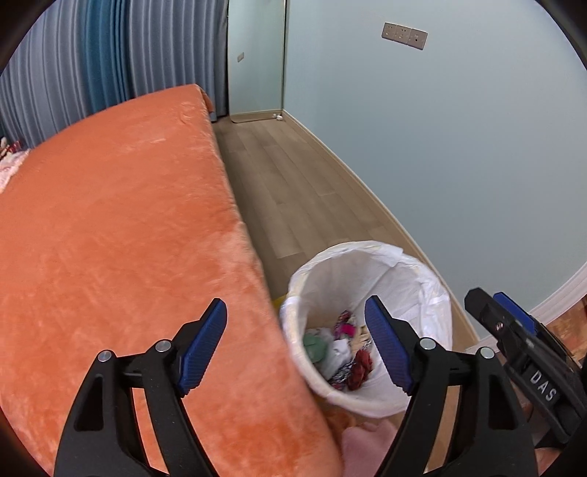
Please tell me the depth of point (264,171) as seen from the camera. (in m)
1.301
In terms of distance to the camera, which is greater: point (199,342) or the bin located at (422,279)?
bin located at (422,279)
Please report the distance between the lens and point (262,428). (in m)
0.191
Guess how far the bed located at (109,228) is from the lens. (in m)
0.344
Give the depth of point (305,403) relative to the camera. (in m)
0.224
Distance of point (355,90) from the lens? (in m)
1.014
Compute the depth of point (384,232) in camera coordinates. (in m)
1.101
